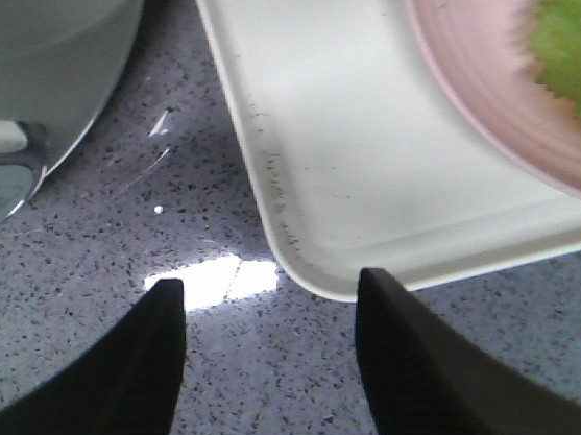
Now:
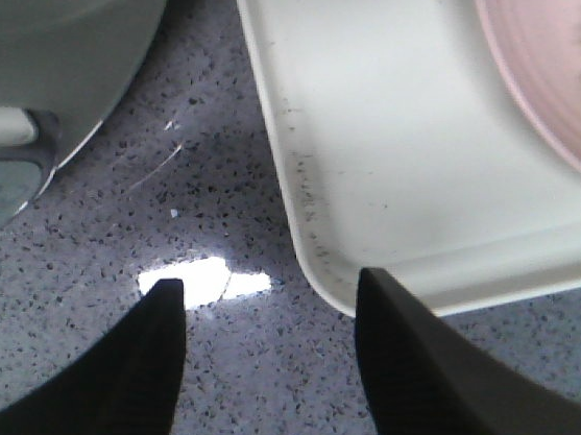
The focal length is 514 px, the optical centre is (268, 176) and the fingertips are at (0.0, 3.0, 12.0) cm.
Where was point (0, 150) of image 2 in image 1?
out of view
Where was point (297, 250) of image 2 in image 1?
[269, 239]
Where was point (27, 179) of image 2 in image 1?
[21, 181]
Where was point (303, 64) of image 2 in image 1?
[266, 72]
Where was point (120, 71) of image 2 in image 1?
[101, 85]
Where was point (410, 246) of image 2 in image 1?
[373, 232]
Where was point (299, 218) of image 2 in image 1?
[270, 210]
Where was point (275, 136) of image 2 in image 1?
[244, 137]
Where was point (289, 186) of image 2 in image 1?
[259, 181]
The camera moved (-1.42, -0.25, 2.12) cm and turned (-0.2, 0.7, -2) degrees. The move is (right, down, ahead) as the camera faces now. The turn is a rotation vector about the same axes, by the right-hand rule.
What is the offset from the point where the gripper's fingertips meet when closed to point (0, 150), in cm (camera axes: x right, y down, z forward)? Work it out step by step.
In image 1: out of view, so can't triangulate
Depth ≈ 11.9 cm
Right of the camera = (x - centre x) × depth / focal length = (0 - 268) × 11.9 / 514 = -6.2 cm
Down from the camera = (y - centre y) × depth / focal length = (150 - 176) × 11.9 / 514 = -0.6 cm
From the fingertips = (right, down, depth) - fingertips = (-6.2, -0.6, 11.9) - (0.0, 3.0, 12.0) = (-6.2, -3.6, -0.1) cm
Between the fingers? no
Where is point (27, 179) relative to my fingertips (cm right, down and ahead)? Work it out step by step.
In image 1: (21, 181)
Lens distortion: small
Corrected for the turn = (21, 181) rotated by (0.2, -0.7, 2) degrees = (13, 170)
Parallax in x = 13 - 27 = -14 px
Pixels from centre = 13 - 268 = -255 px
Depth = (focal length × move right - pixels from centre × move ahead) / parallax = (514 × (-1.42) - (-255) × 2.12) / (-14) = (-729.88 - (-540.6)) / (-14) = -189.28 / (-14) = 13.5 cm
Right of the camera = (x - centre x) × depth / focal length = (27 - 268) × 13.5 / 514 = -6.3 cm
Down from the camera = (y - centre y) × depth / focal length = (179 - 176) × 13.5 / 514 = 0.1 cm
From the fingertips = (right, down, depth) - fingertips = (-6.3, 0.1, 13.5) - (0.0, 3.0, 12.0) = (-6.3, -2.9, 1.5) cm
Between the fingers? no
